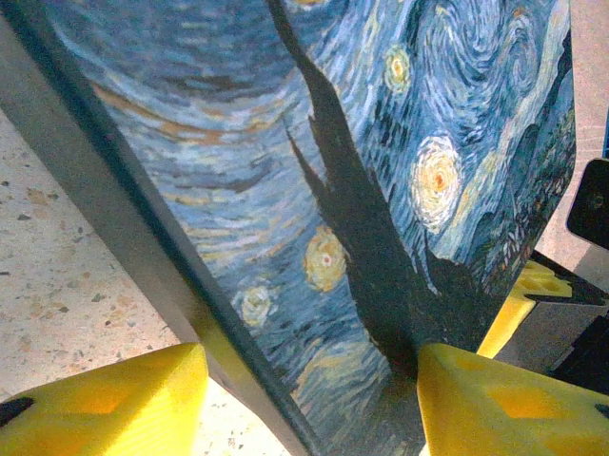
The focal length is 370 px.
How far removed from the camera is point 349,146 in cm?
6.6

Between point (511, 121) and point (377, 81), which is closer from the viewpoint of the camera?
point (377, 81)

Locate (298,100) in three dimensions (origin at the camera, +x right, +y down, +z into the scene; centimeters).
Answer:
(-0.1, -2.0, 5.8)

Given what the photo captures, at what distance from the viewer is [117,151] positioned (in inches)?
1.71

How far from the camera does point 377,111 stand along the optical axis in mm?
70

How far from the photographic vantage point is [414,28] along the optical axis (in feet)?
0.24

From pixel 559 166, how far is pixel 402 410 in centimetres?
12.0

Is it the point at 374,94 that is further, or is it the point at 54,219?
the point at 54,219

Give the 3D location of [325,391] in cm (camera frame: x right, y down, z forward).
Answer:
(0.4, 3.1, 7.0)

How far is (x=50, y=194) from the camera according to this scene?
10.0 cm

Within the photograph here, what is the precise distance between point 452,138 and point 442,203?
0.053 ft

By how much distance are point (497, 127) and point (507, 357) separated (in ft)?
0.34

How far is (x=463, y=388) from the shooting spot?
68mm

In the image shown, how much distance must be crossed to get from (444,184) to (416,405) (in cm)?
5.6

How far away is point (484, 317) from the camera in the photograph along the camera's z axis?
115 millimetres

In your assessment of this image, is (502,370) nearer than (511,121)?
Yes

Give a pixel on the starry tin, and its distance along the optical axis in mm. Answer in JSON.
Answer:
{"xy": [381, 190], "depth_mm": 74}

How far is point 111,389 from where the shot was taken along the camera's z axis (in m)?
0.07
